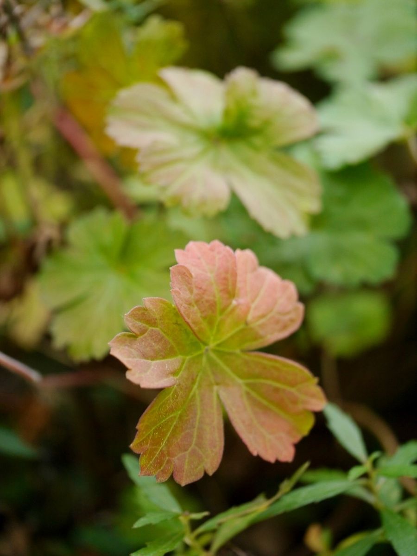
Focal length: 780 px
Which is nearer in depth, the blurred branch seen at (94, 161) or the palmate leaf seen at (216, 364)?
Answer: The palmate leaf.
Does the camera see the surface at (287, 183) at a greater distance than the surface at (202, 435)? Answer yes or no.
Answer: Yes.
Work out whether the surface at (182, 297) or the surface at (136, 55) is the more distant one.
Answer: The surface at (136, 55).
